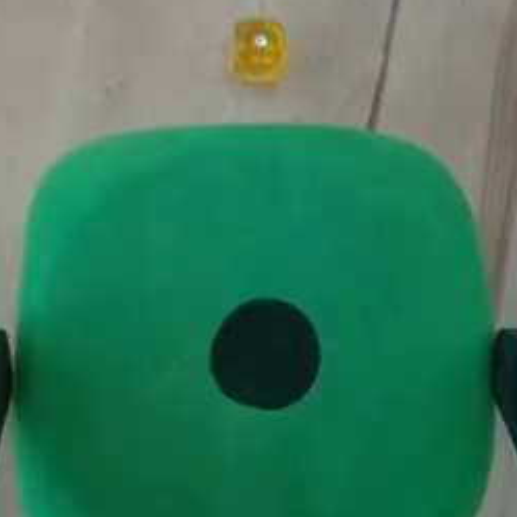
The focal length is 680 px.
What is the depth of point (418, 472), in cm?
10.3
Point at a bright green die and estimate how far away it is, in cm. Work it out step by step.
Pixel: (252, 356)
Endpoints: (17, 365), (486, 365)
Size in pixels = 486 - 17 = 469 px
Physical size ≈ 7.4 cm
Distance from the camera = focal length × physical size / size in pixels = 680 × 7.4 / 469 = 10.7 cm
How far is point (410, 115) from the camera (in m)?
0.193
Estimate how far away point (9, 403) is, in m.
0.108
